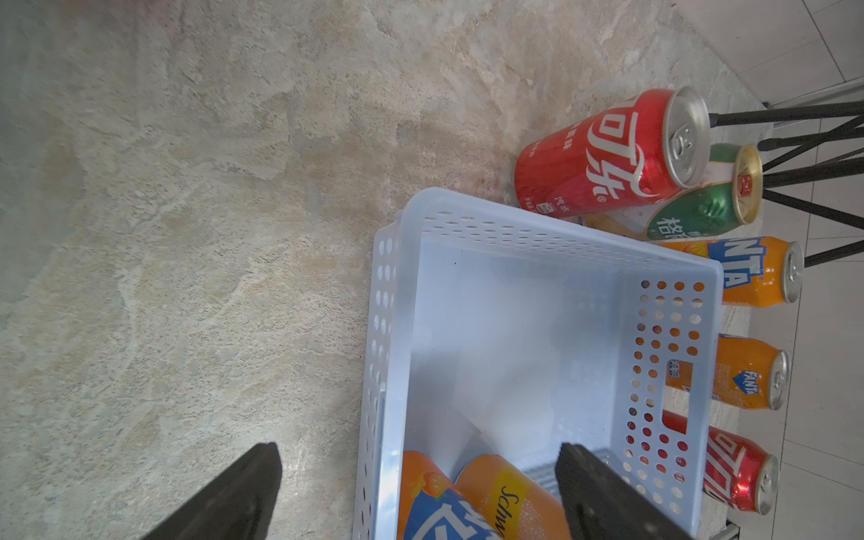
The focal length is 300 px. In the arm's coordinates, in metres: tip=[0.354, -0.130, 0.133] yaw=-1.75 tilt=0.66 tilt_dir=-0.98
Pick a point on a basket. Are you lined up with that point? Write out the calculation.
Basket: pixel (514, 219)
Where the gripper would land if lowered vertically: (332, 360)
Error right in the picture ~ 0.077 m
Error up in the picture ~ 0.079 m
Picture right, in the arm's axes = (cos(yaw), sin(yaw)) = (cos(-1.75), sin(-1.75)) = (-0.178, -0.984)
Picture up, in the arm's axes = (-sin(yaw), cos(yaw)) = (0.984, -0.178)
Move = error right * picture right + error up * picture up = 0.077 * (-0.178, -0.984) + 0.079 * (0.984, -0.178) = (0.064, -0.090) m
Goal = tip + move = (0.354, -0.130) + (0.064, -0.090) = (0.418, -0.220) m
Length of the move = sqrt(0.064**2 + (-0.090)**2) = 0.110 m
Lined up (within 0.02 m)? 0.110 >= 0.02, so no
